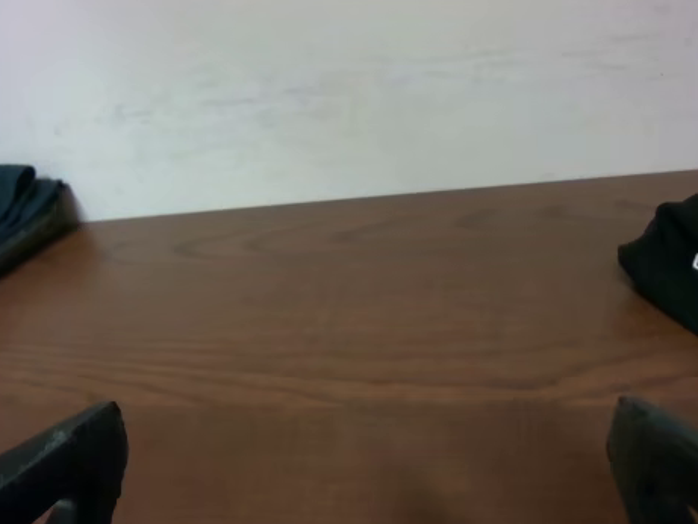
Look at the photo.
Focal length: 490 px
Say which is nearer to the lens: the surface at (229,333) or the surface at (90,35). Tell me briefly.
The surface at (229,333), I think.

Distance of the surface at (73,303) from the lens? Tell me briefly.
Estimated at 0.518 metres.

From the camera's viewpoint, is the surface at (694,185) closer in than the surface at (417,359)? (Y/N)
N

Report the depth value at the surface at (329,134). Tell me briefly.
That's 0.585 metres.

